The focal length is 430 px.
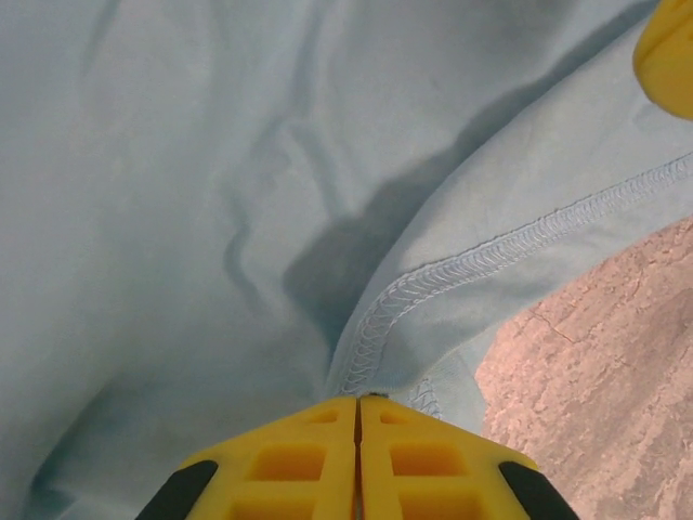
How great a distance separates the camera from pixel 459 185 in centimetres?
11.6

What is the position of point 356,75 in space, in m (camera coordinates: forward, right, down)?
(0.128, 0.002, -0.056)

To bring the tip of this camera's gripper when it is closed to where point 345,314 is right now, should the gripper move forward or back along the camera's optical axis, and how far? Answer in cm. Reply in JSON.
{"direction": "forward", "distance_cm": 3.2}

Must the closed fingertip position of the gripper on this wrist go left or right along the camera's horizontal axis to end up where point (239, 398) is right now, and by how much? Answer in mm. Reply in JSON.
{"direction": "left", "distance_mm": 32}

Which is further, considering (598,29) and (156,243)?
(598,29)

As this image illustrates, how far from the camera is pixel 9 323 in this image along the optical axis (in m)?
0.099

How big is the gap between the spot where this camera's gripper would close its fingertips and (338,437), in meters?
0.023

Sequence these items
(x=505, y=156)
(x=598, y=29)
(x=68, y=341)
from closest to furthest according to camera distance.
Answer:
1. (x=68, y=341)
2. (x=505, y=156)
3. (x=598, y=29)

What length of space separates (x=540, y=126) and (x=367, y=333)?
82 mm

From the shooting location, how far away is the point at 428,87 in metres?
0.133

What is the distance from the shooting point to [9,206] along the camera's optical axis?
103mm

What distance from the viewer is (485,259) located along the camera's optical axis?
0.116 metres

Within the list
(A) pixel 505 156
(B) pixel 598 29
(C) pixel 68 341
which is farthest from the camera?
(B) pixel 598 29

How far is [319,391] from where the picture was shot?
117mm

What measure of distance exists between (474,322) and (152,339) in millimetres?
87

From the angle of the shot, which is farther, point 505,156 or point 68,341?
point 505,156

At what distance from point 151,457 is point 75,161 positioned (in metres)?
0.079

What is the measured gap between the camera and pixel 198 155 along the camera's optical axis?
11.8 centimetres

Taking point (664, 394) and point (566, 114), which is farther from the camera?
point (664, 394)

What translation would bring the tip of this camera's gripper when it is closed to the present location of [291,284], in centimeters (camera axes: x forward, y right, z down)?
(2.9, -1.8, -2.8)

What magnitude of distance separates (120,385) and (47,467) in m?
0.023

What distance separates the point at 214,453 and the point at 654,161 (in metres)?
0.159

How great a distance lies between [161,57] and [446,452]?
0.395 feet

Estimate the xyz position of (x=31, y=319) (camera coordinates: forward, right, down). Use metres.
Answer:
(0.100, -0.076, 0.014)

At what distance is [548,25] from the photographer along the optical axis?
0.143 metres

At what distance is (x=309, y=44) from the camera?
12.5 centimetres

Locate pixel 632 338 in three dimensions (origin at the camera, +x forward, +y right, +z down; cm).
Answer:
(15.1, 10.1, 2.8)
